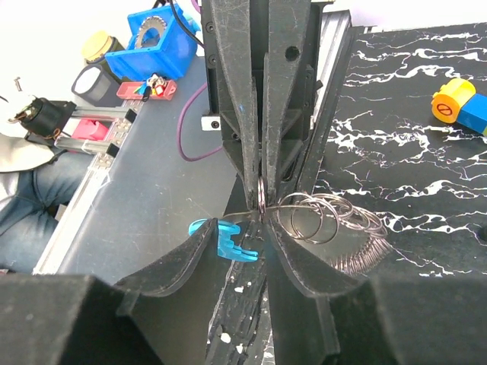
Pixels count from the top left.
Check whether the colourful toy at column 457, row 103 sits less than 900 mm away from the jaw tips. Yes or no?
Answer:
Yes
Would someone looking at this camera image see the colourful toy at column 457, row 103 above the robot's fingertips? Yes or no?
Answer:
Yes
